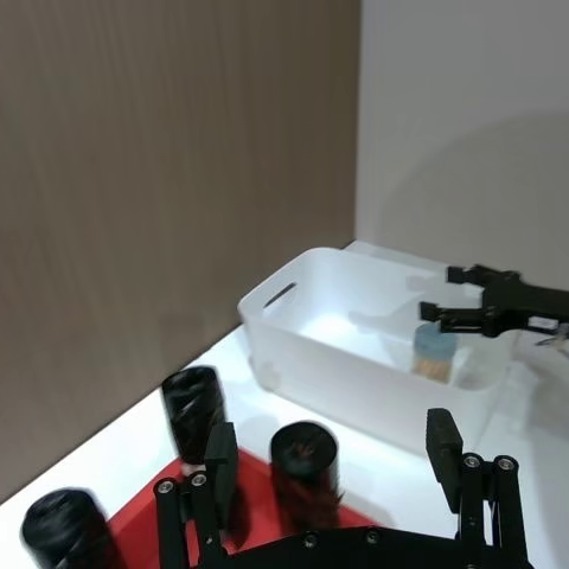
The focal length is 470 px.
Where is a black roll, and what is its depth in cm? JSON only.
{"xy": [64, 528], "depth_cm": 27.4}
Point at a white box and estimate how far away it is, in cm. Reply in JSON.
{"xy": [332, 320], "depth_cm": 70.3}
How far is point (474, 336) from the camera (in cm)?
60.2
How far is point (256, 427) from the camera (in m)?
0.54
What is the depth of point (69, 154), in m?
0.42
